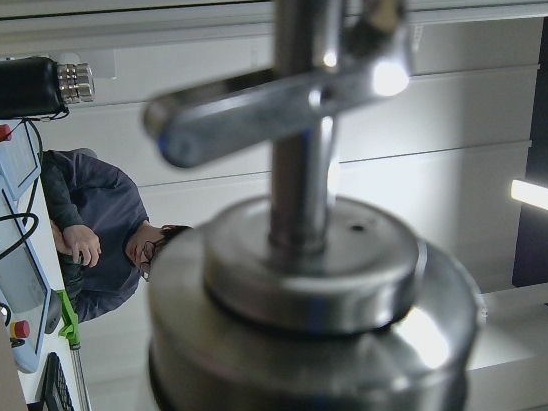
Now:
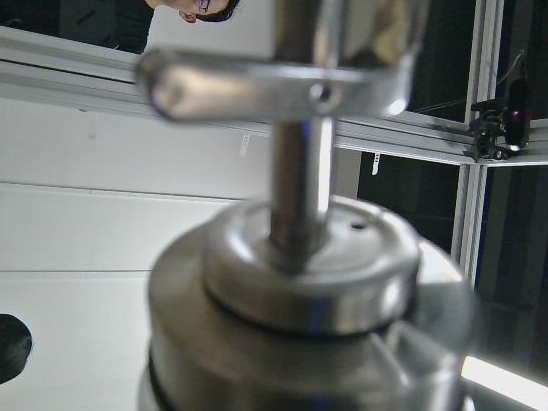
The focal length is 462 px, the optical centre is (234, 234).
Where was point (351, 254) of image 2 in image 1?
moved
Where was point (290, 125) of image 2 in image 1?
on the gripper
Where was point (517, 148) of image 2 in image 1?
out of view
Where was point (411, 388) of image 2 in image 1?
moved
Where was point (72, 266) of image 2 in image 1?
[229, 172]
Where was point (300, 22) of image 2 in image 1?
on the gripper
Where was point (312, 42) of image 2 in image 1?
moved
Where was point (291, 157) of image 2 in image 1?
moved
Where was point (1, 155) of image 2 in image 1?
[152, 74]
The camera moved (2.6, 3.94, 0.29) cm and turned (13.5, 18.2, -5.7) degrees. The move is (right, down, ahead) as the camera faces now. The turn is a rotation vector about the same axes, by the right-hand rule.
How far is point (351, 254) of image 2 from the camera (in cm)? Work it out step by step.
Match in image 1: it moved, so can't triangulate
Depth ≈ 13.6 cm
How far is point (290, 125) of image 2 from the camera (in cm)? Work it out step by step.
Match in image 1: it moves with the camera, so can't triangulate
Depth ≈ 11.9 cm
